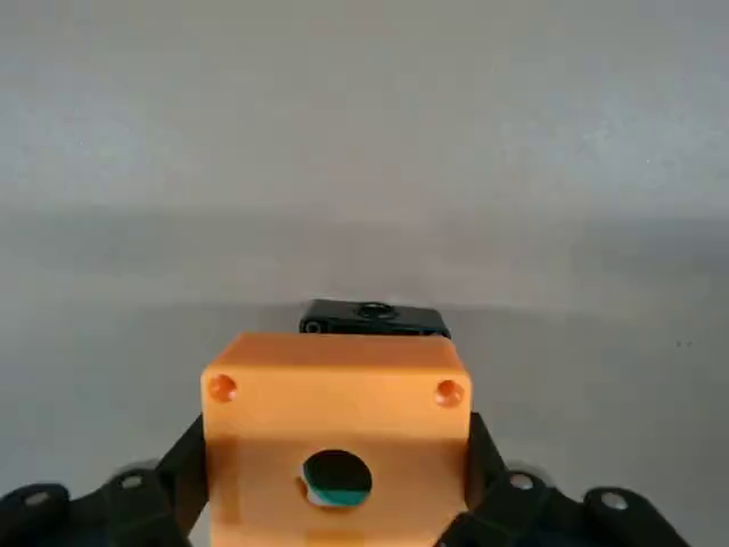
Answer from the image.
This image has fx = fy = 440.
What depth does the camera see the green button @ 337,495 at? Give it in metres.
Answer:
0.130
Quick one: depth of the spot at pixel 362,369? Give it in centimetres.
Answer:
12.3
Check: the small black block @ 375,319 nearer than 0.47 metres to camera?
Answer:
Yes.
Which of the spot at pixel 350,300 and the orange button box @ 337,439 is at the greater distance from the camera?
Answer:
spot at pixel 350,300
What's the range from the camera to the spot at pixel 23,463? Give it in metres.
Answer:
0.259
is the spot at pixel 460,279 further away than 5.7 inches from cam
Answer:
Yes.
